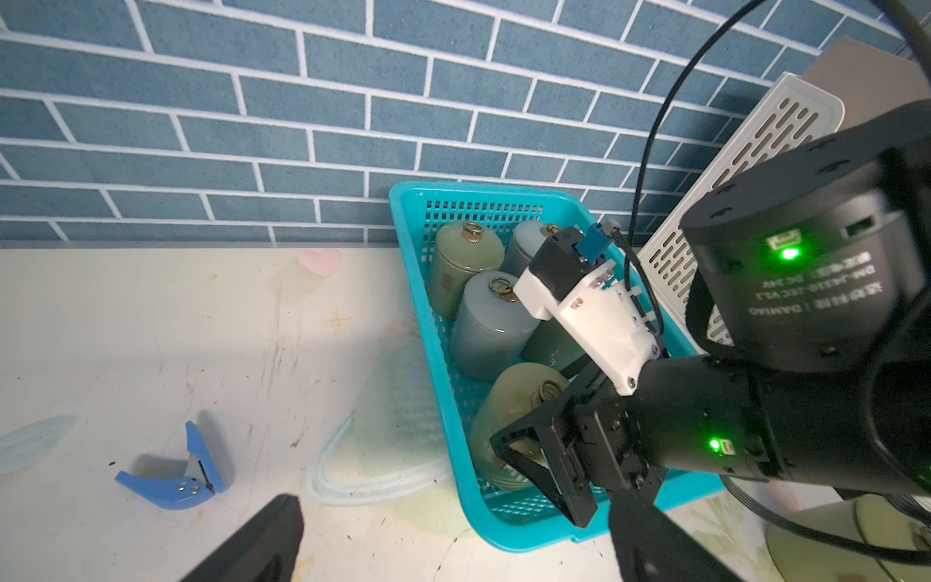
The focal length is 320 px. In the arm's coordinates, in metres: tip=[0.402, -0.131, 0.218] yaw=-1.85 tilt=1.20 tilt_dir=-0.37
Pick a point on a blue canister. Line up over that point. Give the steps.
Blue canister: at (492, 328)
Where the gripper would land: (390, 570)
Offset right in the picture ~ 0.065 m
Offset up in the picture ~ 0.164 m
Picture right, in the arm's axes = (cos(yaw), sin(yaw)) = (cos(-1.85), sin(-1.85)) = (-0.276, -0.961)
Picture up, in the arm's axes = (-sin(yaw), cos(yaw)) = (0.961, -0.276)
Move = offset right * picture right + offset up * picture up = 0.065 * (-0.276, -0.961) + 0.164 * (0.961, -0.276) = (0.140, -0.108) m
New position = tip + move = (0.402, -0.131) + (0.140, -0.108) = (0.542, -0.239) m
Distance to move = sqrt(0.140**2 + (-0.108)**2) = 0.177 m
Already lined up (within 0.02 m)? 0.177 >= 0.02, so no
